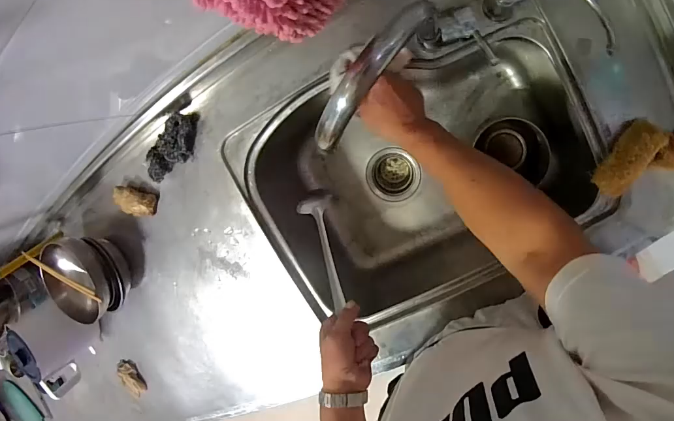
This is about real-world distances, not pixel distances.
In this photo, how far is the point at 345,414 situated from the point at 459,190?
0.307 meters

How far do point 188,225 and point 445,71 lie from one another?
0.557 metres

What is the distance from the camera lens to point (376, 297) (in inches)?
33.52

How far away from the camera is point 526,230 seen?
0.335 m

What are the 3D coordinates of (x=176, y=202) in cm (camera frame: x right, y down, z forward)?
(-29.1, -1.2, 68.6)

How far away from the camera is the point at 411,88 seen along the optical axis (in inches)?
20.35

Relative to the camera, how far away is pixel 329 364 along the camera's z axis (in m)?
0.476

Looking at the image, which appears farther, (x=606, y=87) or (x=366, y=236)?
(x=366, y=236)

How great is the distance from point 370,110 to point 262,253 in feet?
1.022

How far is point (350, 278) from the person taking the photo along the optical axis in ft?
2.804

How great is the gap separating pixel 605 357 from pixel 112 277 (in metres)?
0.777

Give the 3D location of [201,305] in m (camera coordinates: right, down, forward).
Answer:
(-0.263, 0.180, 0.726)

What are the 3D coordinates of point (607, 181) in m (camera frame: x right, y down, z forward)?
(0.398, -0.040, 0.498)

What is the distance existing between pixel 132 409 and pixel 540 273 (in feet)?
3.705

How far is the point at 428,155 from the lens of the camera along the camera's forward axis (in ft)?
1.412

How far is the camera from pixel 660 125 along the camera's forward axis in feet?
1.530

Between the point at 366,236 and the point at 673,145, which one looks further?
the point at 366,236

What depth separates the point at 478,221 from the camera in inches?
15.38

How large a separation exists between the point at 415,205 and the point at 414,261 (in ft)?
0.394

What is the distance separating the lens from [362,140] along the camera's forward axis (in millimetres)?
796
